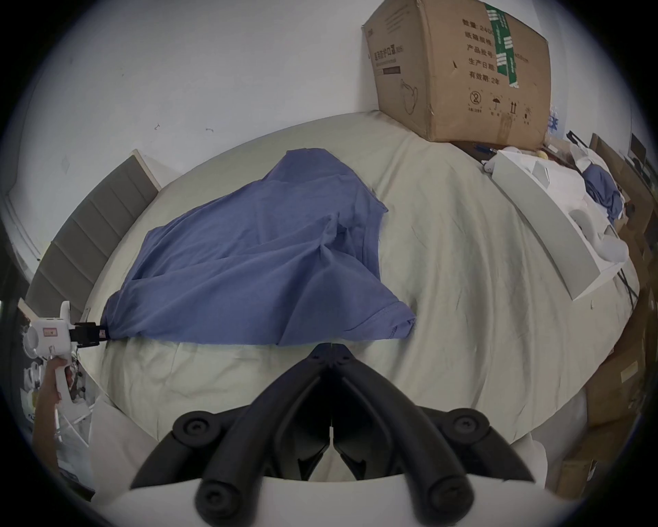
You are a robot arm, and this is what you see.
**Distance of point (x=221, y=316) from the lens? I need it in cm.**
approximately 19.7 cm

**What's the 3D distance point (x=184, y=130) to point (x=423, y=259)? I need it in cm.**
approximately 136.3 cm

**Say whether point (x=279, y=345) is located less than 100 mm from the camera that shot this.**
no

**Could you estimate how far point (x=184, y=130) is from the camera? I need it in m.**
approximately 0.762 m

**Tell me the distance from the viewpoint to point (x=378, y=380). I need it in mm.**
approximately 68 mm

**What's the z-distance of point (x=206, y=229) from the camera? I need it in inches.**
approximately 13.5 in

